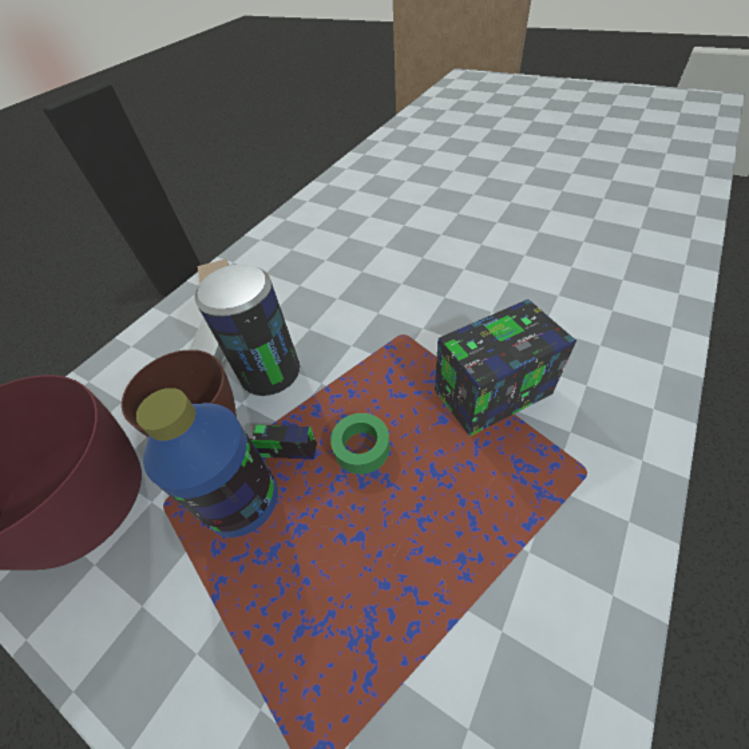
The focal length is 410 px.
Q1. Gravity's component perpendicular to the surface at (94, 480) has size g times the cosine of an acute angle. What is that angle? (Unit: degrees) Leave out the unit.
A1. 87

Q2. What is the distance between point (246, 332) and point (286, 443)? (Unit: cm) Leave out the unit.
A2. 10.2

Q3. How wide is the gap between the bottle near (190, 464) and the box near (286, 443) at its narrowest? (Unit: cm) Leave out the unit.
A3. 0.7

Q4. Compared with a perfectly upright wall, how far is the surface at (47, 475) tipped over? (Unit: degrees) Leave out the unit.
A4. 90

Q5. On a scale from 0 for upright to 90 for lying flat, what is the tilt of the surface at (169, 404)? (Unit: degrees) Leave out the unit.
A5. 90

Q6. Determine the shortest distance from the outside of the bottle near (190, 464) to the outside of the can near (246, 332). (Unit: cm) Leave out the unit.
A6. 7.4

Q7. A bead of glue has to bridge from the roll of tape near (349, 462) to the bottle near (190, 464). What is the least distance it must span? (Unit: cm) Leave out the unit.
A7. 5.6

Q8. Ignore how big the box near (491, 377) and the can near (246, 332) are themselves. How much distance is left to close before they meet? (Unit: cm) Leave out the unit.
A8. 14.4

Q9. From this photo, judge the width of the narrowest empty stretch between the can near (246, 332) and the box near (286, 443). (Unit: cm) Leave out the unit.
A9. 5.2

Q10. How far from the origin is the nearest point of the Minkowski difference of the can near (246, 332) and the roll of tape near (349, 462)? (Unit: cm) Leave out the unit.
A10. 8.0

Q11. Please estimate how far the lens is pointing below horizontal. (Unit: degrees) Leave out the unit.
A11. 51

